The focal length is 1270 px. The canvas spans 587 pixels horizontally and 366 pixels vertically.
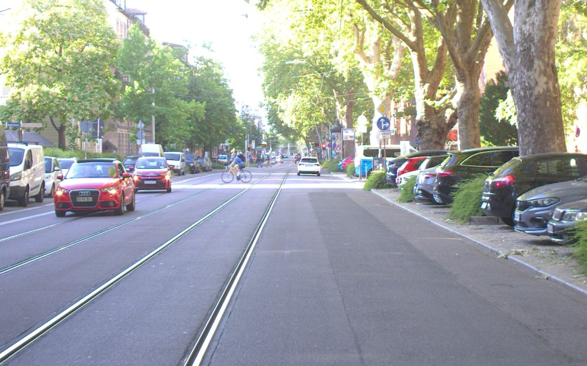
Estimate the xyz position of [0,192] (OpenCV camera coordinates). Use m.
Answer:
(-8.39, 0.26, 36.43)

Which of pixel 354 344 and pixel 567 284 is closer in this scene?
pixel 354 344

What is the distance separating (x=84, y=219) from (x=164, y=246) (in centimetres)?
911

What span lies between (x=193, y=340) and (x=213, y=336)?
51 centimetres

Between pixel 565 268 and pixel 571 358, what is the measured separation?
284 inches

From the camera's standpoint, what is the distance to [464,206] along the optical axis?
29173mm

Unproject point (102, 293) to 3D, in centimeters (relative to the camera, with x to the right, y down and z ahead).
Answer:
(-210, 121, 1398)

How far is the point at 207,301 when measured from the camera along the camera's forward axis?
42.6 feet

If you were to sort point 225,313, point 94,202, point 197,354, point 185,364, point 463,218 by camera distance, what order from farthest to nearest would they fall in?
point 94,202 → point 463,218 → point 225,313 → point 197,354 → point 185,364

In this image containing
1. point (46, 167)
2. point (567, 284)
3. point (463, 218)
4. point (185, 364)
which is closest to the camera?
point (185, 364)

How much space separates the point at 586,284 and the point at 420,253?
538 cm

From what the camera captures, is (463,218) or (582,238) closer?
(582,238)

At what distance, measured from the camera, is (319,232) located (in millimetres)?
24676

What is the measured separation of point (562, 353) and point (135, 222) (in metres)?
19.1

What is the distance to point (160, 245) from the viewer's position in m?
20.9

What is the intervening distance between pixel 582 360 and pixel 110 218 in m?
21.0

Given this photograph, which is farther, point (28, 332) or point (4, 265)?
point (4, 265)

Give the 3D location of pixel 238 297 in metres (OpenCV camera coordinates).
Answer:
(-0.60, 1.23, 13.80)

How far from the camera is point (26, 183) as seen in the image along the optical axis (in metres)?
40.7

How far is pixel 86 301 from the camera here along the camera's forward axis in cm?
1322

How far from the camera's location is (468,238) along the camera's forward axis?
23.7 m

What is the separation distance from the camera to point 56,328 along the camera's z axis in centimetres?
1117

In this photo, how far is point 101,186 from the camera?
32.0m
